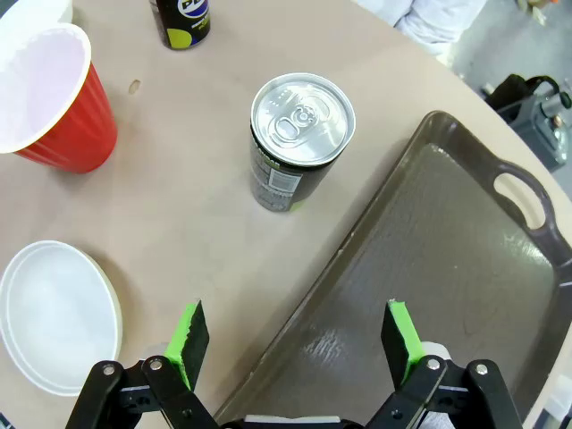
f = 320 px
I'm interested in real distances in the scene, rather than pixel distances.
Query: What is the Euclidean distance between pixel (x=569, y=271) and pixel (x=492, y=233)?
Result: approx. 0.137 m
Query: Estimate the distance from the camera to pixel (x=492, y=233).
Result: approx. 0.279 m
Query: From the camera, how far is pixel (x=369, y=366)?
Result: approx. 0.243 m
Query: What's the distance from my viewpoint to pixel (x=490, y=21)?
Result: approx. 1.227 m
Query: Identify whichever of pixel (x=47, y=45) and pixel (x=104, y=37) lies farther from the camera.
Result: pixel (x=104, y=37)
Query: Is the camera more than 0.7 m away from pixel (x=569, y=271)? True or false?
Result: false
